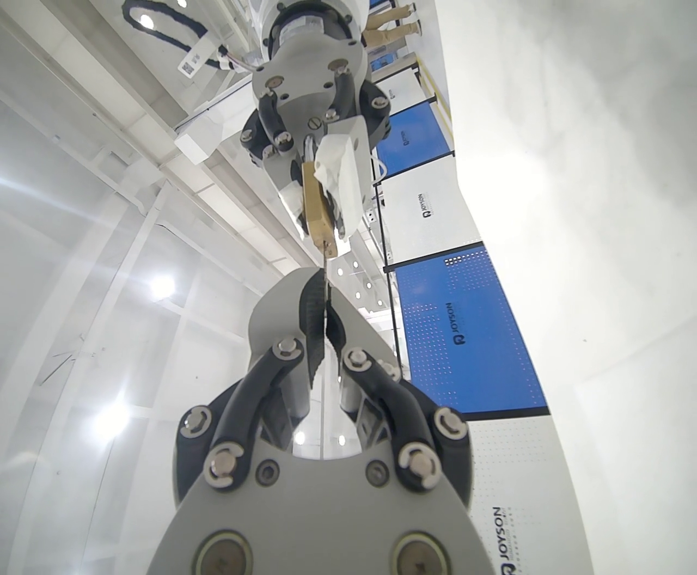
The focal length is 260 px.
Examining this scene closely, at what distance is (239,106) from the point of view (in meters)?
4.117

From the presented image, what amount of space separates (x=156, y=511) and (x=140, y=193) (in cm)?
448.2

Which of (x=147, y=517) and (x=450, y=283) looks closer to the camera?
(x=450, y=283)

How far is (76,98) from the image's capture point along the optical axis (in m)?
3.021

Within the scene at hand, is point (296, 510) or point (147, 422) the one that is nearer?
point (296, 510)

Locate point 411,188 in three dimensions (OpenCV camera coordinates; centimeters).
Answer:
(96.3, -119.6, 304.7)

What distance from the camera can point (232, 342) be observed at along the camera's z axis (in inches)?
190.61

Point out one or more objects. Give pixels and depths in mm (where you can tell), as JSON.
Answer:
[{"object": "brass padlock", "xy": [317, 202], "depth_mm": 121}, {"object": "thin metal key", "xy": [326, 273]}]

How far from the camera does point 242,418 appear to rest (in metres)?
0.069

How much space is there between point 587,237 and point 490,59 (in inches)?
9.32

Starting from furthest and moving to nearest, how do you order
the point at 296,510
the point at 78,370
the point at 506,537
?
the point at 78,370
the point at 506,537
the point at 296,510

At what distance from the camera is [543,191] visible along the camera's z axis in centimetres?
24.7

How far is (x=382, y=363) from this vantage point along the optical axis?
8.9 centimetres

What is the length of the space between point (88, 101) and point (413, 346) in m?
4.971

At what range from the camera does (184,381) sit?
3.930 meters

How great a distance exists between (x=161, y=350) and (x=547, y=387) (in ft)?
14.384

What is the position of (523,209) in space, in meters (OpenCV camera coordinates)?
(0.235, -0.098, 0.306)

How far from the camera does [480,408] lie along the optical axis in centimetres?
178.7
